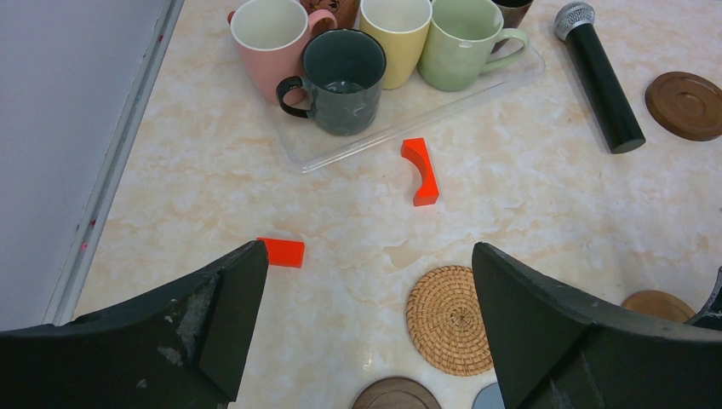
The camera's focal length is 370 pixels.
- Identify whether the small red block @ (284, 249) is left or right of the gripper in the image.
- Left.
- Determine the left-right offset of the woven coaster @ (444, 323) from the fingertips. Round it. Spell it out.
- Right eight centimetres.
- Where does the mug @ (344, 59) sit, left or right, with respect to the gripper?
- Left.
- With 22 centimetres more along my pointing direction, would I still be short of the mug @ (344, 59)? Return a boolean.
- True
- Looking down the gripper's axis, how far ahead of the tips is the small red block @ (284, 249)? Round it. Spell it out.
- Thirteen centimetres.
- How far forward of the tool tip is the woven coaster @ (444, 323), along the tool axis? Round it. Spell it out.
- Six centimetres.
